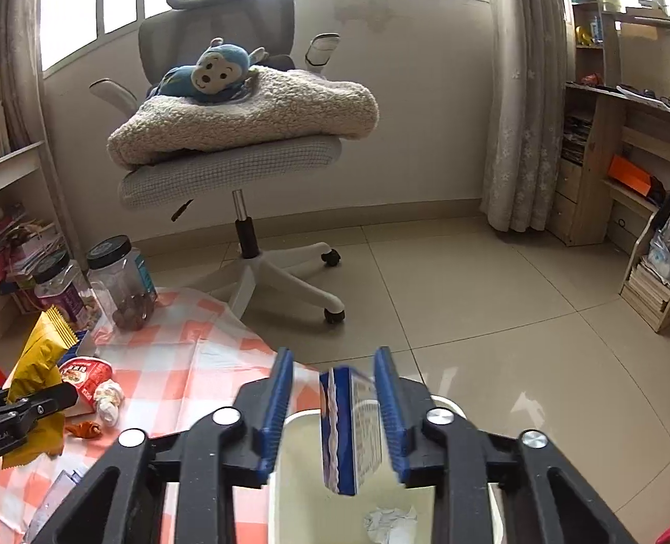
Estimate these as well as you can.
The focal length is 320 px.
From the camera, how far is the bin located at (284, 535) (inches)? 9.5 in
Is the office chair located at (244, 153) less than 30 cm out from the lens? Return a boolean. false
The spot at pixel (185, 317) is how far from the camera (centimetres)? 52.9 cm
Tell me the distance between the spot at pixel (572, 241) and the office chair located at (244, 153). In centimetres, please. 137.3 cm
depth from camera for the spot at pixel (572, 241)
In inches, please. 44.6 in
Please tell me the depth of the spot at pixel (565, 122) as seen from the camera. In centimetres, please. 101.6 cm
